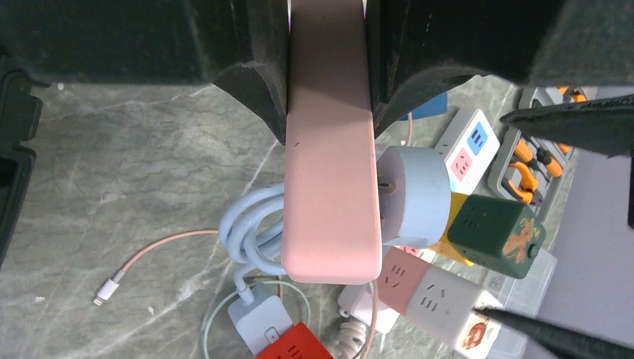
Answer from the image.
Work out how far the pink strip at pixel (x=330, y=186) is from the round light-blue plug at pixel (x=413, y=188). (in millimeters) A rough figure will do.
27
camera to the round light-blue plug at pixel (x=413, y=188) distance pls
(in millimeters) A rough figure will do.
100
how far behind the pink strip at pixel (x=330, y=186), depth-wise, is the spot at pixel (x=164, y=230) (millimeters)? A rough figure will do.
176
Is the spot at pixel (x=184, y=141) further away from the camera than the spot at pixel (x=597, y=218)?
No.
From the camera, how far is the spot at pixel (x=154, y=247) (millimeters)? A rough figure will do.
266
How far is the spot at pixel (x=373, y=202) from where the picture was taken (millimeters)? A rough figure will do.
90
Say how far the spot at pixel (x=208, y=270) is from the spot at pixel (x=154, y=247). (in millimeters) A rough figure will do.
52
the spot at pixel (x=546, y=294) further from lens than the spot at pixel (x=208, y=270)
Yes.
